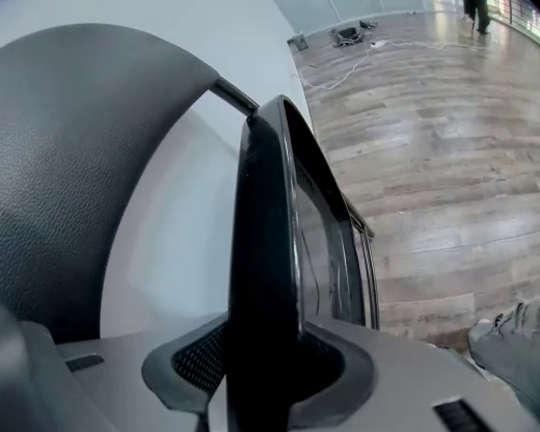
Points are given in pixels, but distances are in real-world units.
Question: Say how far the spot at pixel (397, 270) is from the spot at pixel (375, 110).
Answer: 1019 mm

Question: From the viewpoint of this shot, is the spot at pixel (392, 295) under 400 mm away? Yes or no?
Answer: no

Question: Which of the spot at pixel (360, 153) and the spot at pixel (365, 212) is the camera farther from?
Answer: the spot at pixel (360, 153)

